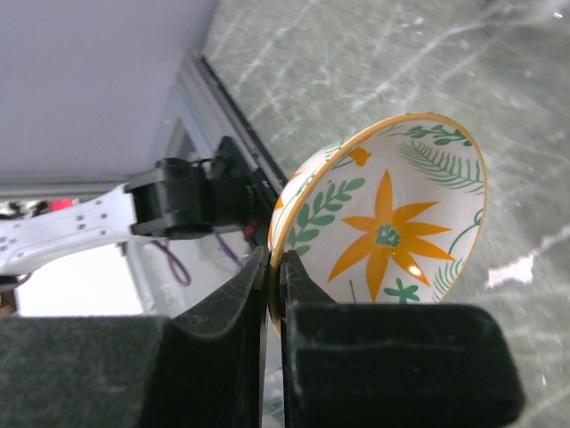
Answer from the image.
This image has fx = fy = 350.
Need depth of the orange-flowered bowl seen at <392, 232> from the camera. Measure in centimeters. 19.1
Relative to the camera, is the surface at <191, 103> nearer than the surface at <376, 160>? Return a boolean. False
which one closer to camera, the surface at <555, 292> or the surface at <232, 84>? surface at <555, 292>
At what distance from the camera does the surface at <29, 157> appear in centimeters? 59.1
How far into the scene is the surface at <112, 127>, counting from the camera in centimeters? 62.6
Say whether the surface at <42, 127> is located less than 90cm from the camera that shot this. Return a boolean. True
